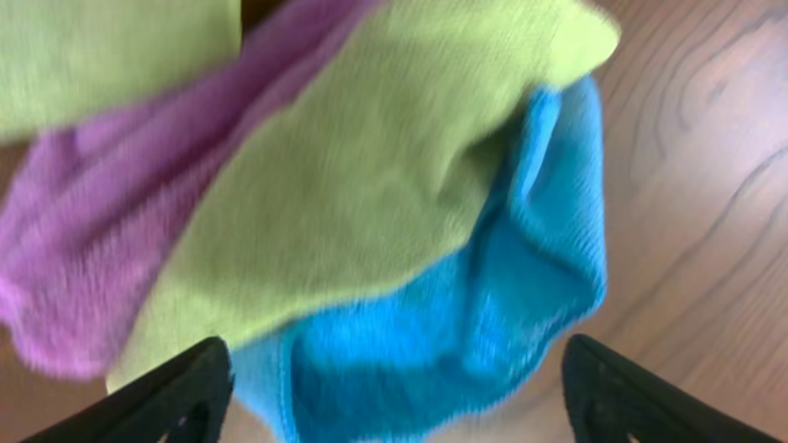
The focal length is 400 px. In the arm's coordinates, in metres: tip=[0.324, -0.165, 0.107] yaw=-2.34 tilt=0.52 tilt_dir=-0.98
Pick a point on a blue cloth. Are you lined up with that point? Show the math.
Blue cloth: at (398, 362)
Where the gripper would land: (372, 323)
Error right in the picture: about 0.010 m
Error up in the picture: about -0.016 m
Picture right, in the arm's axes = (cos(yaw), sin(yaw)) = (cos(-2.34), sin(-2.34)) = (-0.696, -0.718)
Picture up, in the arm's axes = (-sin(yaw), cos(yaw)) = (0.718, -0.696)
Move = error right * picture right + error up * picture up = 0.010 * (-0.696, -0.718) + (-0.016) * (0.718, -0.696) = (-0.018, 0.004) m
New position = tip + move = (0.324, -0.165) + (-0.018, 0.004) = (0.306, -0.161) m
Distance to move = sqrt((-0.018)^2 + 0.004^2) = 0.018 m
Lined up (within 0.02 m)? 0.018 < 0.02, so yes
